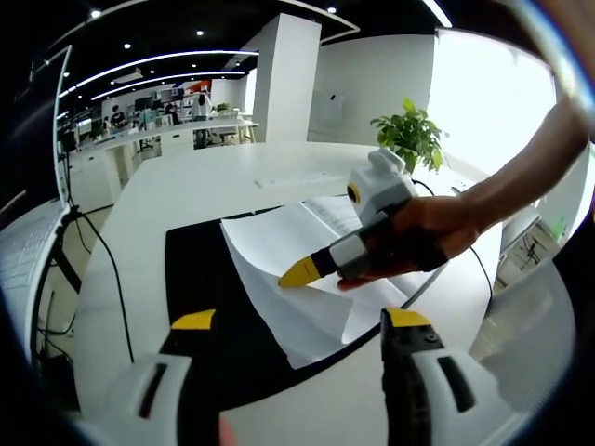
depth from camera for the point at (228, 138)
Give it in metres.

It's 3.77 meters away.

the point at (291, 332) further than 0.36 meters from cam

no

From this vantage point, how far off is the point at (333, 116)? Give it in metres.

Roughly 3.02 meters from the viewpoint.

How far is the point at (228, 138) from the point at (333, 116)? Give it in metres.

They're about 2.25 meters apart.

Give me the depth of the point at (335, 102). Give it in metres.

2.88 meters.

